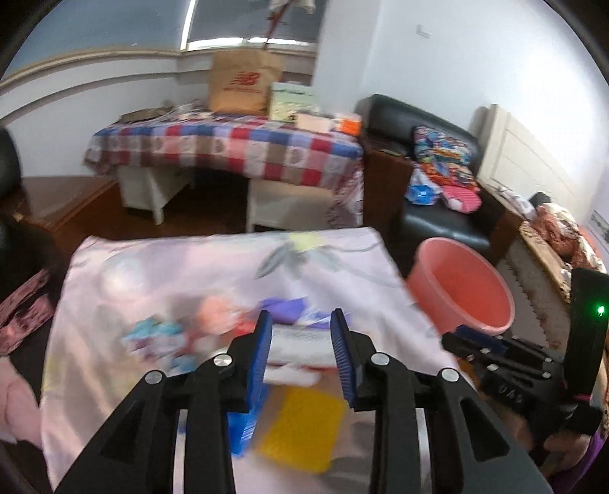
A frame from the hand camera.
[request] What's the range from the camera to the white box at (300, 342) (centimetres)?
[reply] 22cm
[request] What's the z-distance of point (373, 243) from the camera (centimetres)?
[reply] 38cm
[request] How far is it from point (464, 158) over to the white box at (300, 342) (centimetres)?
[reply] 139cm
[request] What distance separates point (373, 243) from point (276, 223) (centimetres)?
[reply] 75cm
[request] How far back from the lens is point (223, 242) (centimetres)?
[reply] 32cm
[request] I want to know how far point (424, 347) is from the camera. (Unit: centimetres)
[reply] 25cm
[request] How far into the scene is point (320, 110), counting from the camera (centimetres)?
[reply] 94cm
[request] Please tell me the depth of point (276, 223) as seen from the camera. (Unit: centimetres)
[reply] 108cm
